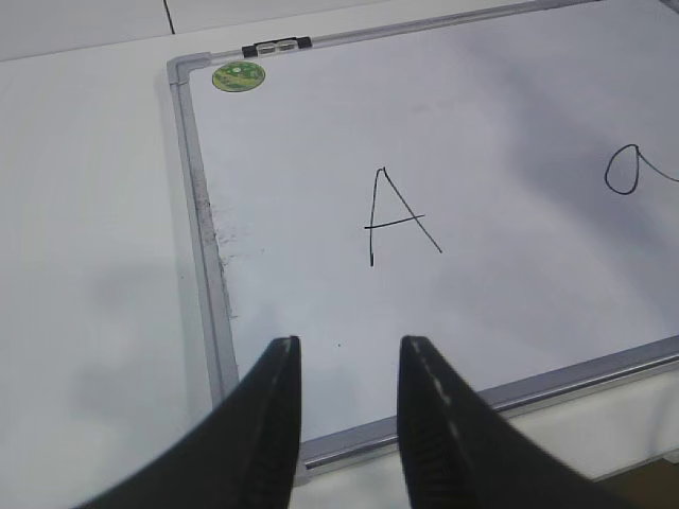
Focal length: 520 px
How much farther forward along the approach axis is the board @ x=398, y=217 than the fingertips?
A: 1.411 metres
B: 0.497 metres
C: 0.837 metres
D: 0.295 metres
D: 0.295 metres
What's the lateral misalignment of the board @ x=398, y=217 relative to the jaws?
A: right by 0.043 metres
B: left by 0.043 metres
A: right by 0.043 metres
